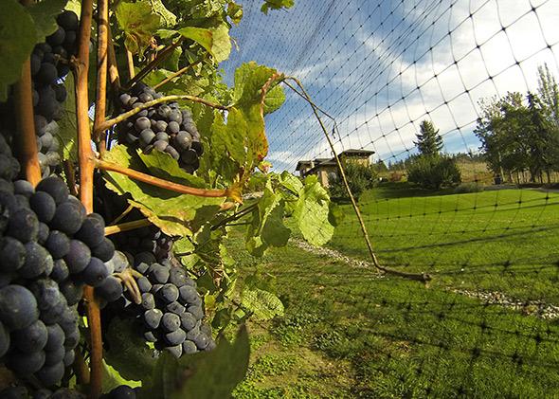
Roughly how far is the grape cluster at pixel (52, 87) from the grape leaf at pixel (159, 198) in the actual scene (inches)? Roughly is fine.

about 5 in

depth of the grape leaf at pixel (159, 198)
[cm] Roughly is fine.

about 57 cm

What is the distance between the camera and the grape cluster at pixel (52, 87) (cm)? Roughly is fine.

about 52 cm

